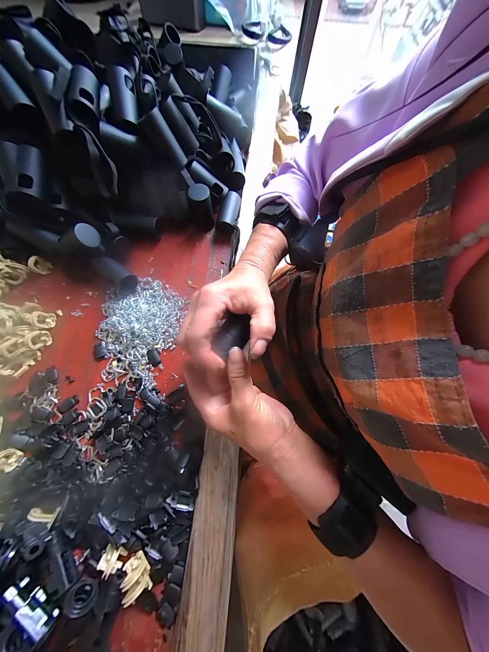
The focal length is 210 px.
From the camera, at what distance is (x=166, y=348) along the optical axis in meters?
0.29

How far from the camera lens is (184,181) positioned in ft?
1.00

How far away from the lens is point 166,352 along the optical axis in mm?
287

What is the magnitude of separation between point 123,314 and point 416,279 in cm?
31.9

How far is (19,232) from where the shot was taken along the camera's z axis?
11.46 inches

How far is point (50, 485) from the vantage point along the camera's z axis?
23.2cm

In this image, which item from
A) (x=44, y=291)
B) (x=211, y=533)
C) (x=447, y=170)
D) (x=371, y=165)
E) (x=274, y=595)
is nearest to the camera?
(x=447, y=170)

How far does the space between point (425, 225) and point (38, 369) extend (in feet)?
1.40

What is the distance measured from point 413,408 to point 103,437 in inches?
12.23

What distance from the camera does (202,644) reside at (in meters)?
0.20

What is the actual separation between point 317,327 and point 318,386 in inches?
4.03

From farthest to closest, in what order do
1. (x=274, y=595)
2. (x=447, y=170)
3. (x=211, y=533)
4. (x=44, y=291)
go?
(x=44, y=291)
(x=274, y=595)
(x=211, y=533)
(x=447, y=170)

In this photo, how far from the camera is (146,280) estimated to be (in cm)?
31.7

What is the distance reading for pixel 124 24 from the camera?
0.34 metres

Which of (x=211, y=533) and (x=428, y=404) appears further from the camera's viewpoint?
(x=211, y=533)

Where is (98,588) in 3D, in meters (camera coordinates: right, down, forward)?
(-0.147, 0.264, 0.210)

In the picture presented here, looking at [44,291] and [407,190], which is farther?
[44,291]

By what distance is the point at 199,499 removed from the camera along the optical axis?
226 mm

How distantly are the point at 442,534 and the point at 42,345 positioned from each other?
1.506 ft

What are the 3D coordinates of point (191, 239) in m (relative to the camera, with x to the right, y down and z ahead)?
(-0.087, -0.142, 0.344)

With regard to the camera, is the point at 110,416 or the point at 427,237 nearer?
the point at 427,237

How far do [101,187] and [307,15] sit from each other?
1.12m

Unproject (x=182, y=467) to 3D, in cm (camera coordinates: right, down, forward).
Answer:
(-7.1, 16.1, 23.7)
